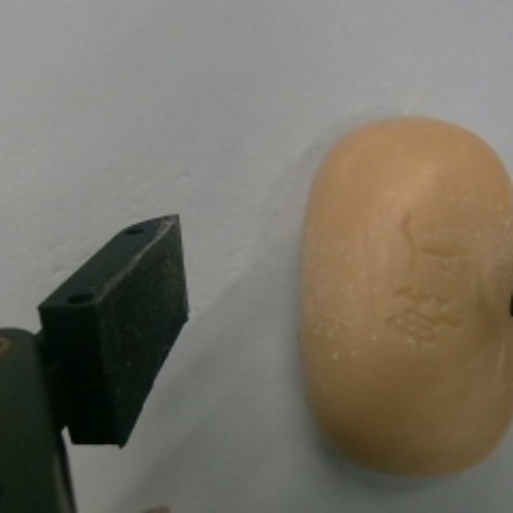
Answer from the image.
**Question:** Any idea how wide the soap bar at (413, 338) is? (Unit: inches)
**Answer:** 2.0 in, roughly.

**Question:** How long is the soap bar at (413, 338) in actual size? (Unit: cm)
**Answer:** Approximately 9.3 cm.

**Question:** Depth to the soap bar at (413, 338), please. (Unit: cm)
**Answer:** 10.9 cm.

